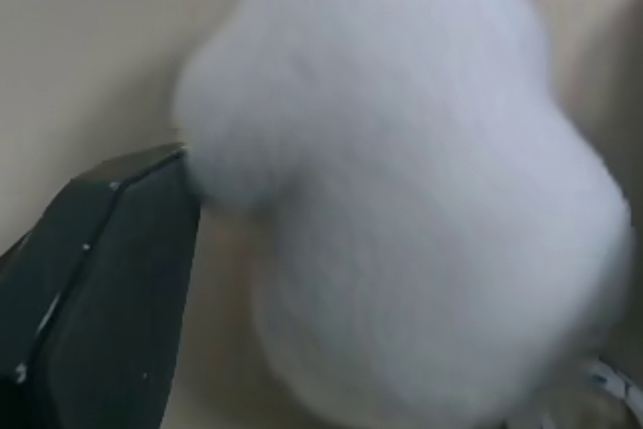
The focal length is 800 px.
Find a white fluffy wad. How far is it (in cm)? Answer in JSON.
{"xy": [369, 109], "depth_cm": 8.9}
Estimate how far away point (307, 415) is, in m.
0.107
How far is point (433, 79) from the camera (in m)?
0.090
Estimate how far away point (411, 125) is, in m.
0.088
